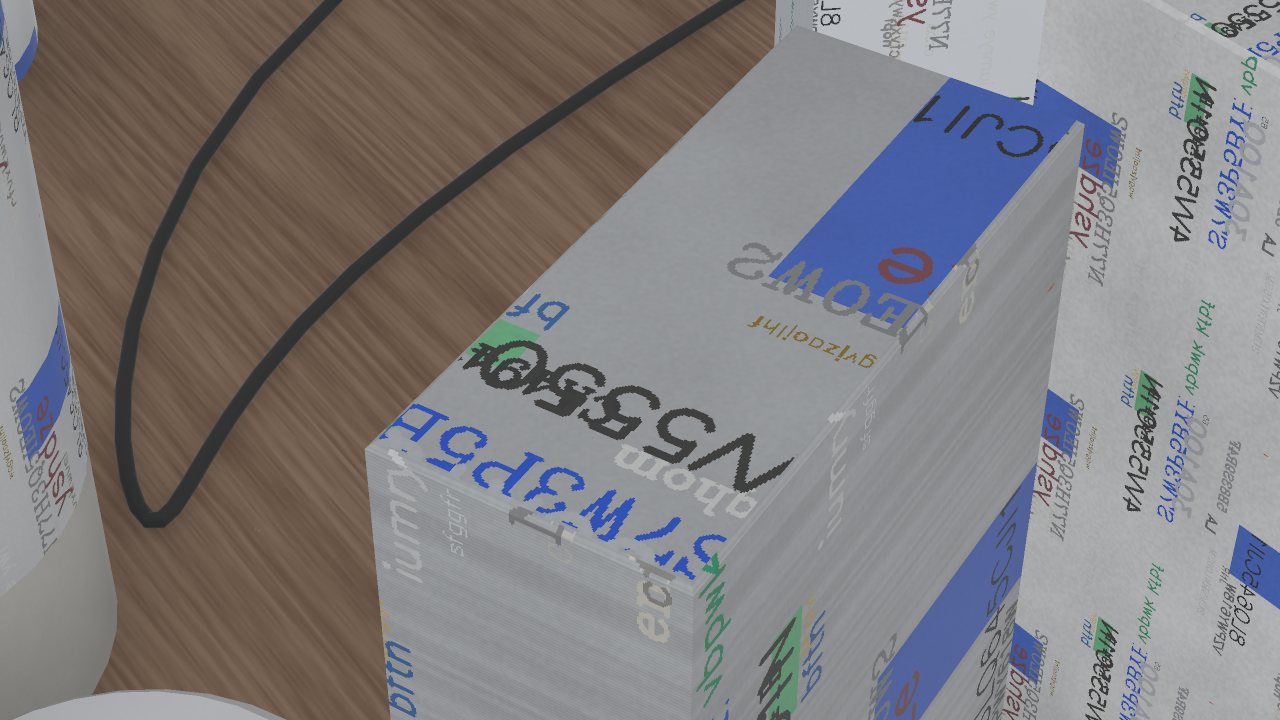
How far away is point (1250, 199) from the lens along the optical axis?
0.338m

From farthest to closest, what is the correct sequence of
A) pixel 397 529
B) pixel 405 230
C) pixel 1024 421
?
pixel 405 230 > pixel 1024 421 > pixel 397 529

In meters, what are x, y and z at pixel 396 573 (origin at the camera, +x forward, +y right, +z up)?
(0.277, -0.026, -0.023)

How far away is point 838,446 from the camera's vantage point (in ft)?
0.895

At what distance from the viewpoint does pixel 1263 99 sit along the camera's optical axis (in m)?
0.328

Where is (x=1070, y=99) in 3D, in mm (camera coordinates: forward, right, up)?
(358, 60, 36)

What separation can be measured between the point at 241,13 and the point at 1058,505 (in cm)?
29.7

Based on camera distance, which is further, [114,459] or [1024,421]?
[114,459]

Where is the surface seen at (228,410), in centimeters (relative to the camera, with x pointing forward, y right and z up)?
(51.4, -8.2, -1.0)

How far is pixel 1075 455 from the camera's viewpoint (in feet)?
1.285

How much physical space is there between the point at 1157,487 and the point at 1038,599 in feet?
0.142

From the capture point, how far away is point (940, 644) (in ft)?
1.103

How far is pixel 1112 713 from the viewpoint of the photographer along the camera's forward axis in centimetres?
41.3

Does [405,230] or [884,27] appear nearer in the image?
[884,27]

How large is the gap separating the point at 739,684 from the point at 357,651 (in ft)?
0.684

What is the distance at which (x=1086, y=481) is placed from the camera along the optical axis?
1.287ft

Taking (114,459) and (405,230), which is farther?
(405,230)

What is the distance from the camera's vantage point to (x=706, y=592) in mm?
254

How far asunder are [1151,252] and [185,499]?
21.4 cm

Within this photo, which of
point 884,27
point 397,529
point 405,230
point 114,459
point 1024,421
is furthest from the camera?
point 405,230

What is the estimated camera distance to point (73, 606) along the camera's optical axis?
0.448 meters

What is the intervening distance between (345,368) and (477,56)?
11.3cm

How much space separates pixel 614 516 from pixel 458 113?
34.7 centimetres
